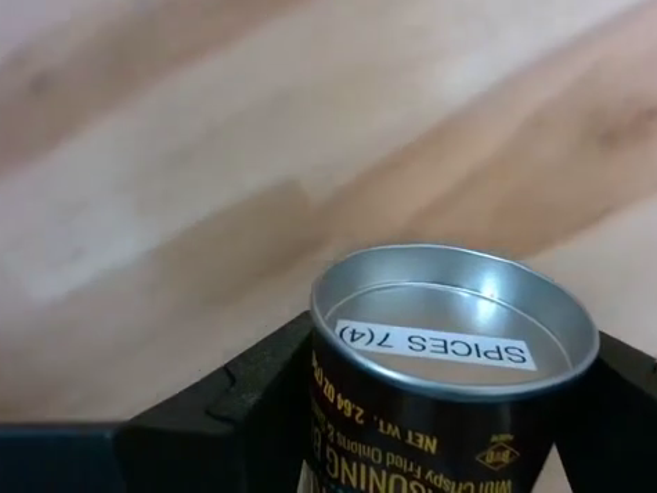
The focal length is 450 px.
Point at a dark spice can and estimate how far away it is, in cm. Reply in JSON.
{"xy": [455, 341], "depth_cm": 8.3}
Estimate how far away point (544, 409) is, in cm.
6.9
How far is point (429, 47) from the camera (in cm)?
8.3
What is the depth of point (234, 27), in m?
0.080
